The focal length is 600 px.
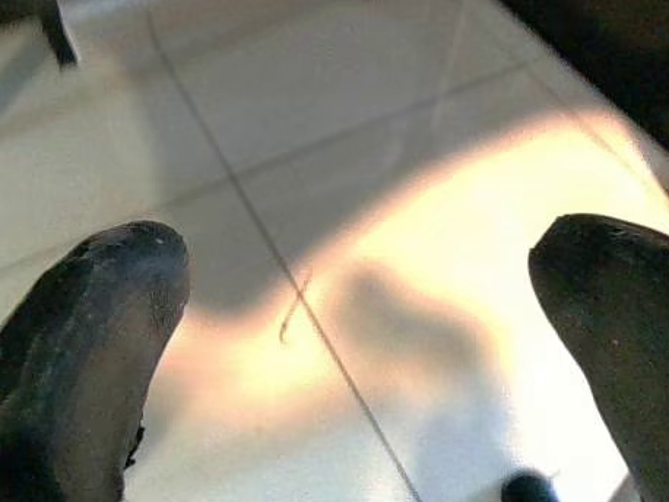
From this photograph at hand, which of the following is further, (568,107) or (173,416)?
(568,107)

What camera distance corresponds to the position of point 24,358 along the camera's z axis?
0.202ft

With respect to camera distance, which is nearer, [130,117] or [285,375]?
[285,375]

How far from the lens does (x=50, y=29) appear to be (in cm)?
99.5

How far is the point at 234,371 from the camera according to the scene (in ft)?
2.339

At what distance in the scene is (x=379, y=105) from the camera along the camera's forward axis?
95.4 centimetres

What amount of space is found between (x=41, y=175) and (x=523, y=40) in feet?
2.791

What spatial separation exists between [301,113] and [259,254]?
265 millimetres

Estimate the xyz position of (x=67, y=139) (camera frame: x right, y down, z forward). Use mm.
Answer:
(-408, -170, 893)

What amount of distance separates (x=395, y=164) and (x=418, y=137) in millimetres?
67

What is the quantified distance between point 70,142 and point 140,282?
35.76 inches

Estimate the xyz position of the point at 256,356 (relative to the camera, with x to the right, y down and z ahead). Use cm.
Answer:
(-9.4, 12.8, 72.5)

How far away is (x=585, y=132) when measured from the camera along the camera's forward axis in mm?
948

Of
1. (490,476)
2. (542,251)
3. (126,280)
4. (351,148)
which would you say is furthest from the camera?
(351,148)

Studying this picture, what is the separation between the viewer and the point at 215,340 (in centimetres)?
73.3

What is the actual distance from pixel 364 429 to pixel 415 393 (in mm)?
75

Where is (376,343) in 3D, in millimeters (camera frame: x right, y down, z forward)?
(51, 114, 742)

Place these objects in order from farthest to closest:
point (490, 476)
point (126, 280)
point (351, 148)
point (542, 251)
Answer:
point (351, 148), point (490, 476), point (542, 251), point (126, 280)

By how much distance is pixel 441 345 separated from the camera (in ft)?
2.440

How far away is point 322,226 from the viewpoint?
0.830m

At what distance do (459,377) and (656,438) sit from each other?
66.7 cm

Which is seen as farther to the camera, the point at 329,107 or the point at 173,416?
the point at 329,107

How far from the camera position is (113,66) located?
0.988 meters
